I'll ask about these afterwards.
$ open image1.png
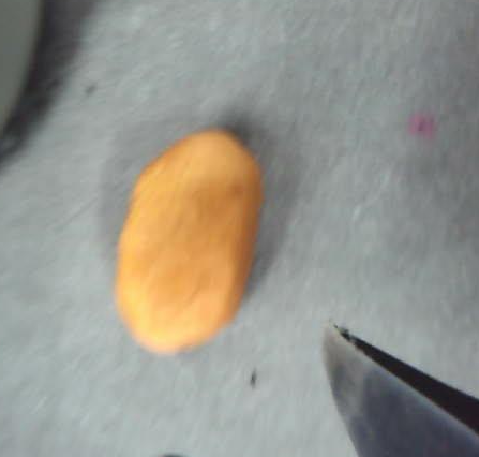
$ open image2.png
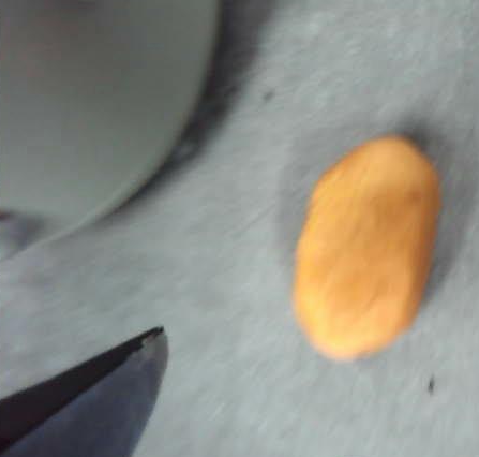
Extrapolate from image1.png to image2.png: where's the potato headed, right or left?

Right.

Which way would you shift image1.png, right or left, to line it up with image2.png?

Right.

